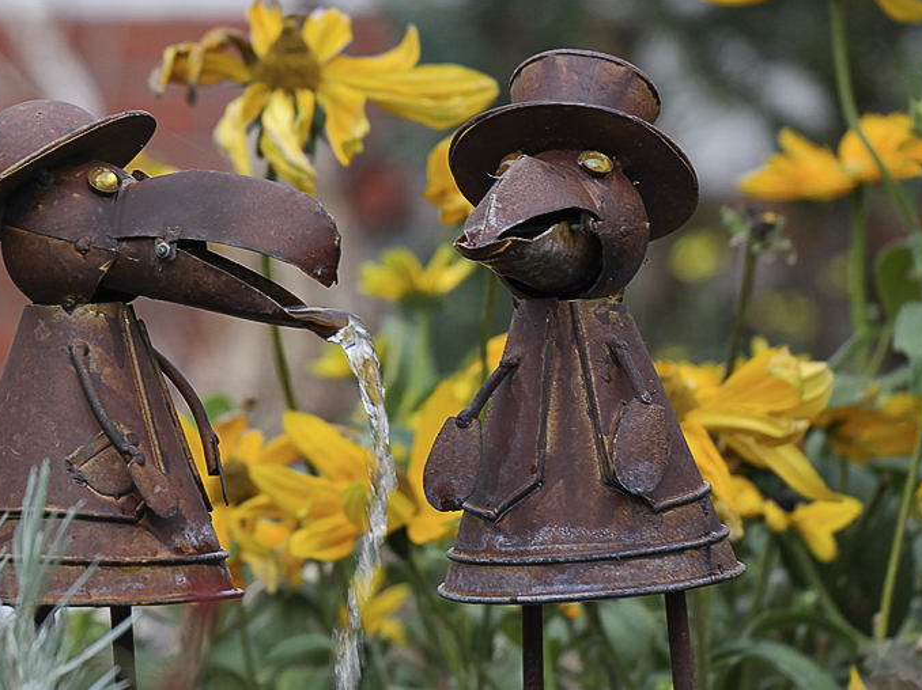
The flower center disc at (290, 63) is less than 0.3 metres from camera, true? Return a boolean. False
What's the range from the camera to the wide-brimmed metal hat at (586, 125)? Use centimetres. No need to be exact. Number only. 57
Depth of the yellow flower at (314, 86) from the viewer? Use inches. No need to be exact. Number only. 28
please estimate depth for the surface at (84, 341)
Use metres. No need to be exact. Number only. 0.58
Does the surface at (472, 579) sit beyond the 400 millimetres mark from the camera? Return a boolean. True
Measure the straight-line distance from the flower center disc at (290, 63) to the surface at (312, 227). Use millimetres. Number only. 158
